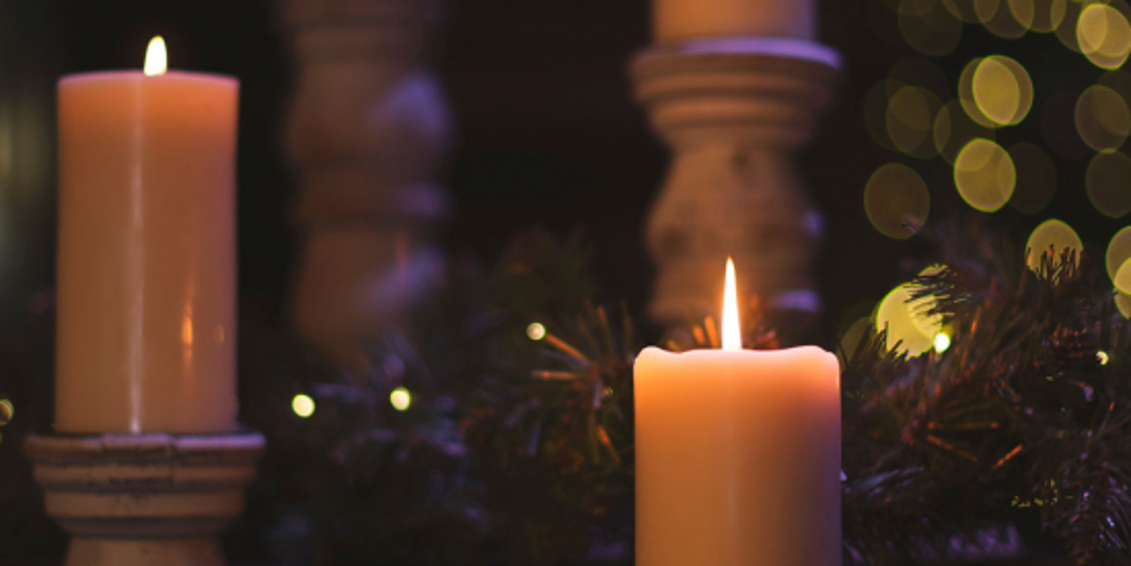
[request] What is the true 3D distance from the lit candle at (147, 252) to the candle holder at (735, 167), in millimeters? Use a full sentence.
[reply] The distance separating the lit candle at (147, 252) and the candle holder at (735, 167) is roughly 311 mm.
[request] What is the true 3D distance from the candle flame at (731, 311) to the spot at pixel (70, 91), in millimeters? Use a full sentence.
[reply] The distance separating the candle flame at (731, 311) and the spot at pixel (70, 91) is roughly 277 mm.
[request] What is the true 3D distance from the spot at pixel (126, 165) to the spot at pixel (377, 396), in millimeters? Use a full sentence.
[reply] The distance separating the spot at pixel (126, 165) and the spot at pixel (377, 396) is roughly 200 mm.
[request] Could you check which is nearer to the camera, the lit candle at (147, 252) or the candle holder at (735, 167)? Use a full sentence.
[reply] For the lit candle at (147, 252) versus the candle holder at (735, 167), closer to the camera is the lit candle.
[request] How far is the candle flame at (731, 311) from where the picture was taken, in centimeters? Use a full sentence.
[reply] The distance from the camera to the candle flame at (731, 311) is 64.5 cm.
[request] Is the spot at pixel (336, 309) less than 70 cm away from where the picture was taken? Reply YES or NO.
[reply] NO
